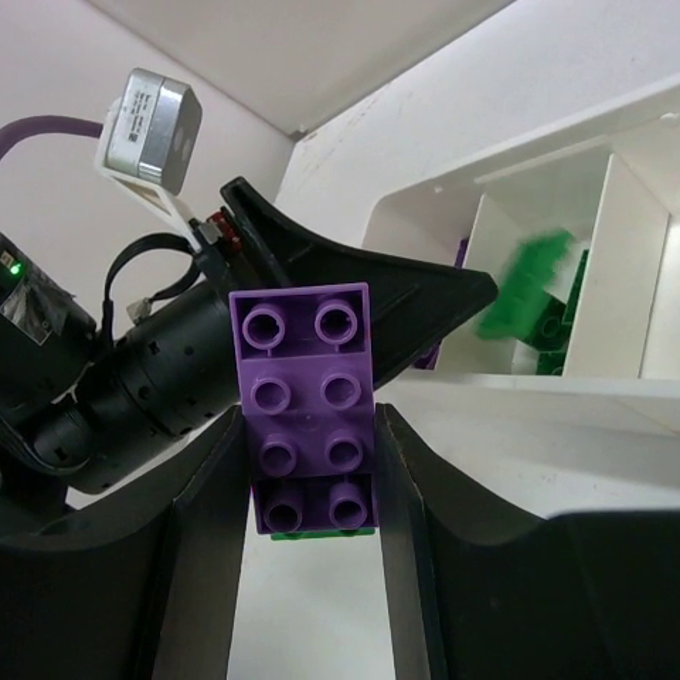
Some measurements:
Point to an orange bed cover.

I can't find the orange bed cover in this picture.

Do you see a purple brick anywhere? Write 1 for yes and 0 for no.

1

